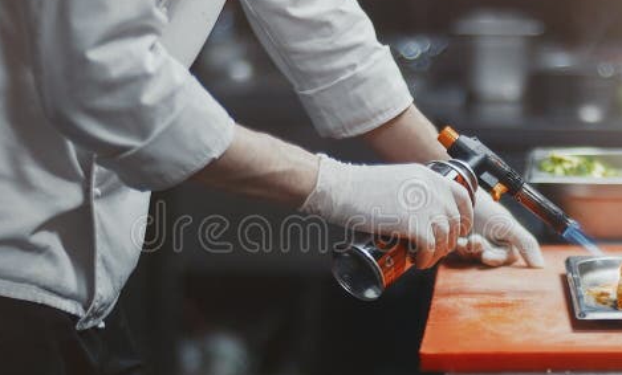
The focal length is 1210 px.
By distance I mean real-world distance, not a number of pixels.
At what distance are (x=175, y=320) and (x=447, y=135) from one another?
1.41m

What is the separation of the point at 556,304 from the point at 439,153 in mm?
349

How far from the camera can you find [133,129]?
47.4 inches

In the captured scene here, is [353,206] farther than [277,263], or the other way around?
[277,263]

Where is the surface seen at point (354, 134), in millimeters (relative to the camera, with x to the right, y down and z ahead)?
(61, -73, 1677)

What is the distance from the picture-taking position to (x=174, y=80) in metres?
1.22

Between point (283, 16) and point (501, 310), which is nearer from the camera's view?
point (501, 310)

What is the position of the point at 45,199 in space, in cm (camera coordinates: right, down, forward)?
(-29, 1, 131)

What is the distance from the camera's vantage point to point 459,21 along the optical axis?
341 centimetres

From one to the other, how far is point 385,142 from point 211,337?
1479 mm

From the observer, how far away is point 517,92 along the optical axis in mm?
3062

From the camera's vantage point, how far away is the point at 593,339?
4.14 ft

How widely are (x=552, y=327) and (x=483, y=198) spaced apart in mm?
344

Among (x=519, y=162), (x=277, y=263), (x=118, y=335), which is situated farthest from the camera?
(x=277, y=263)

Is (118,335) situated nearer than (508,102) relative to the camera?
Yes

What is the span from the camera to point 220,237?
2987 mm

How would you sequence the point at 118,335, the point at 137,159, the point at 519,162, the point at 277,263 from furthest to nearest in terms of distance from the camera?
the point at 277,263 > the point at 519,162 > the point at 118,335 > the point at 137,159

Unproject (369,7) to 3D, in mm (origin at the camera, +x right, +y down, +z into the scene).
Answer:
(166, -512, 3450)

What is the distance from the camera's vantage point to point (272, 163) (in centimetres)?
131

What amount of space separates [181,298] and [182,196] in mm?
244

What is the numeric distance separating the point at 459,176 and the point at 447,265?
0.22 m

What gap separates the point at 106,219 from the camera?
4.55 ft

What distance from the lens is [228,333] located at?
124 inches
